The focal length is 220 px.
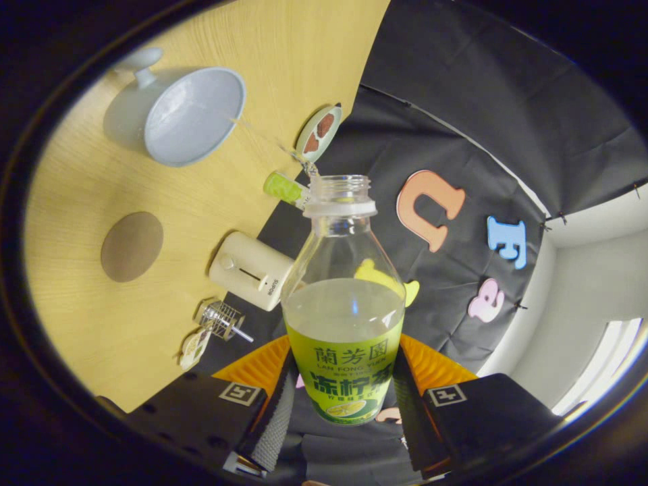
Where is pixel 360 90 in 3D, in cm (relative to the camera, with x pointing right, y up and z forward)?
(12.9, 75.4, 69.1)

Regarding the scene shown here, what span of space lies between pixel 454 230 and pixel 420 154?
0.371 metres

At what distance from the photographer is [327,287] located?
9.1 cm

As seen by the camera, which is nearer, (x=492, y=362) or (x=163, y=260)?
(x=163, y=260)

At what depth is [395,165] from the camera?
2.328ft

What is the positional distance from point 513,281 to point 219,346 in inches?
53.67

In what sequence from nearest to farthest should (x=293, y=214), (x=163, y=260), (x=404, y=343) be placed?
(x=404, y=343) < (x=163, y=260) < (x=293, y=214)

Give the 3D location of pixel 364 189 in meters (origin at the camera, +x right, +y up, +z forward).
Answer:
(0.018, 0.028, 0.096)

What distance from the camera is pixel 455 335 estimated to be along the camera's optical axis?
730 millimetres

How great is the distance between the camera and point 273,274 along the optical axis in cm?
46.1

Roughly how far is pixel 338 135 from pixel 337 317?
78.8 centimetres

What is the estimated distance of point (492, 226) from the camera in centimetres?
75.3

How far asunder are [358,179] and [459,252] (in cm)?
84.0

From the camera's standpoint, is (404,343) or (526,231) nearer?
(404,343)

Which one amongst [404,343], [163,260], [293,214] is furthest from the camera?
[293,214]

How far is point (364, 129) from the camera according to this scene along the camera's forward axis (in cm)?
70.9

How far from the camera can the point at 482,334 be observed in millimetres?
736

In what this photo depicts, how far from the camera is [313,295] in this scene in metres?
0.092

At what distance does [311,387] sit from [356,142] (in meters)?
0.803

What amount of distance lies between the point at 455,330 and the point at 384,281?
92.3 centimetres

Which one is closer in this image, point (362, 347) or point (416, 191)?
point (362, 347)

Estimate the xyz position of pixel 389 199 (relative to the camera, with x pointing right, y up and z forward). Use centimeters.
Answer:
(22.4, 17.6, 72.2)

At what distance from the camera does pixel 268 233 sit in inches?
28.03
